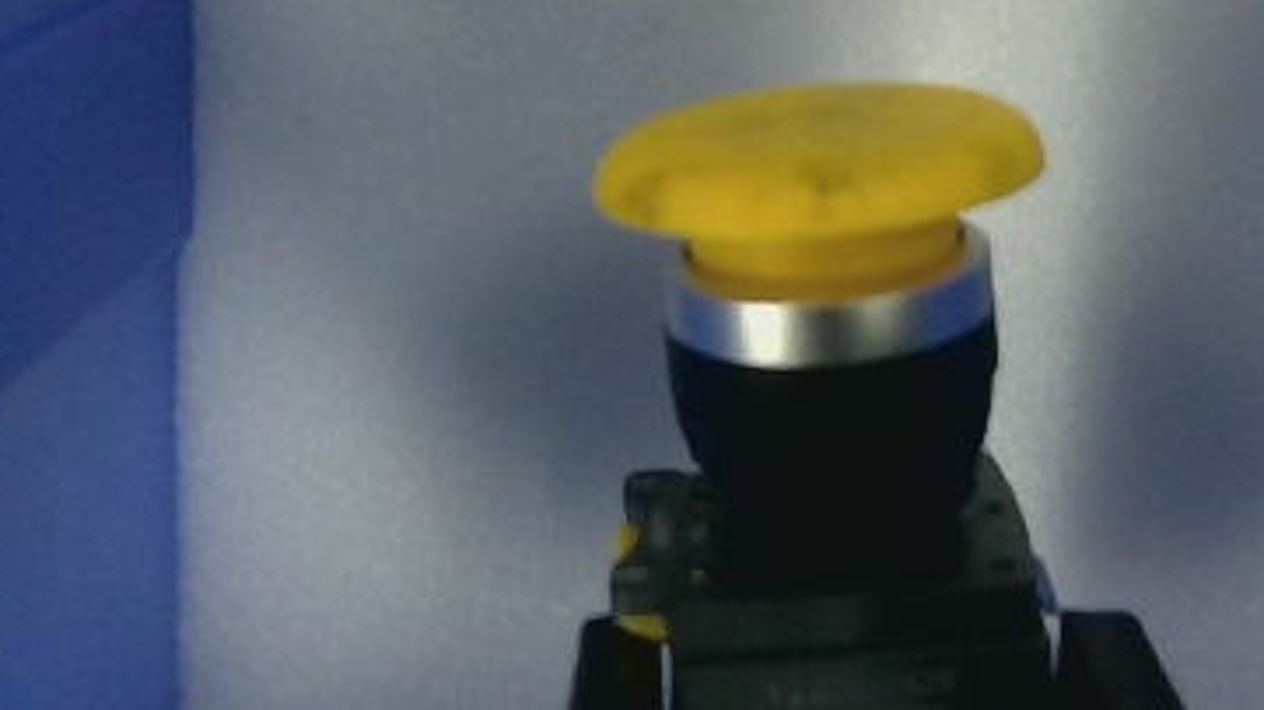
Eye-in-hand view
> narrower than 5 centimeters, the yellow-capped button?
Yes.
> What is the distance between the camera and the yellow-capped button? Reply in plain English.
Maybe 14.2 centimeters.
